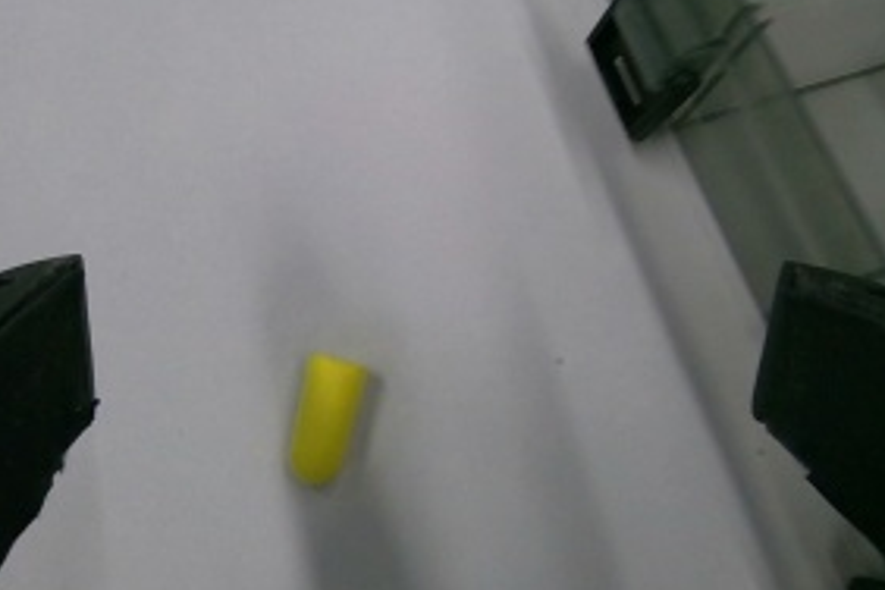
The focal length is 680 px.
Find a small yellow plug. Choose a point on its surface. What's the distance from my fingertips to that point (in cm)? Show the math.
Where the fingertips would meet: at (407, 265), depth ≈ 11.2 cm
Small yellow plug: at (327, 418), depth ≈ 13.2 cm
Ahead = object depth - fingertip depth = 13.2 - 11.2 = 2.0 cm
Right of the fingertips ≈ -1.4 cm
Down from the fingertips ≈ 3.1 cm
Straight-line distance = √(ahead² + right² + down²) = √(2.0² + (-1.4)² + 3.1²) = 3.9 cm
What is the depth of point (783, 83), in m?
0.113
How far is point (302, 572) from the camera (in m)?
0.133
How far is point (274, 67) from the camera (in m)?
0.169
